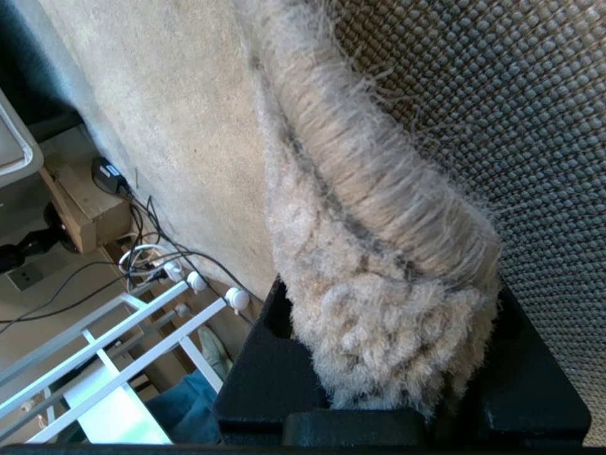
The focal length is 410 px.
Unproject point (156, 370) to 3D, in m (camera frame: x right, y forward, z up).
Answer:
(-0.559, 1.624, -0.554)

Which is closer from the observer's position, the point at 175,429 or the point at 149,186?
the point at 149,186

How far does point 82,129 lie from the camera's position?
1.062 meters

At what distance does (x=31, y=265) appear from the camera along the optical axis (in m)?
1.590

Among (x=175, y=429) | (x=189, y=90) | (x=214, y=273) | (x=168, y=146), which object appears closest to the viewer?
(x=189, y=90)

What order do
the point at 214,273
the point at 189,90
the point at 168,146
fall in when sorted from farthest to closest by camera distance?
the point at 214,273, the point at 168,146, the point at 189,90

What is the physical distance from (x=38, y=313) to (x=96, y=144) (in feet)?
2.755

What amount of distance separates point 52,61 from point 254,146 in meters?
0.714

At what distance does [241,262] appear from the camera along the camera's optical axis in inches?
30.55

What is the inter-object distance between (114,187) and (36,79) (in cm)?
37.5

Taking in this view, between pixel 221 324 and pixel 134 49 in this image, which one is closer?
pixel 134 49

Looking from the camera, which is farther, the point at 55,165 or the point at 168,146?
the point at 55,165

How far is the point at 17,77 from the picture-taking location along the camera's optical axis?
130.0cm

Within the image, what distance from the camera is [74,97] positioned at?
3.178 feet

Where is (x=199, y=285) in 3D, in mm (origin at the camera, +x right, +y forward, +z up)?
(-252, 1039, -144)

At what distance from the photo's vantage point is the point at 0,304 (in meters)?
1.544

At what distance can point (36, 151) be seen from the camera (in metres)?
0.931

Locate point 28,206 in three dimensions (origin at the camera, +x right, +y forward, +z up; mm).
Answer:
(-958, 1523, 73)

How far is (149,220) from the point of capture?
3.613 ft

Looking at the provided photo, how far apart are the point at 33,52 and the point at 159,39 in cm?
67.6

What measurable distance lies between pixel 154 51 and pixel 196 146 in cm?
13.7

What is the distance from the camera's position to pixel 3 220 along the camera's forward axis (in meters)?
1.484

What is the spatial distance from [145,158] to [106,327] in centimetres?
59.5
